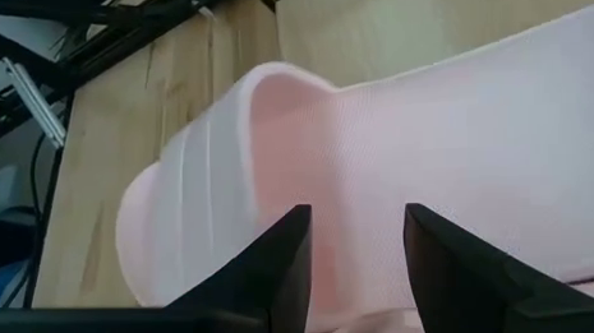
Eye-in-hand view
The point at <290, 63> appears at a camera distance of 45.1 centimetres.
The depth of the point at <87, 139> is 64.5 centimetres.
Weighing the point at <400, 23> against the point at <44, 116> for camera distance, the nearer is the point at <400, 23>.
From the lens, the point at <473, 41> is about 33.3 centimetres away.
The distance between the lens and the point at <340, 5> is 43.7 centimetres.
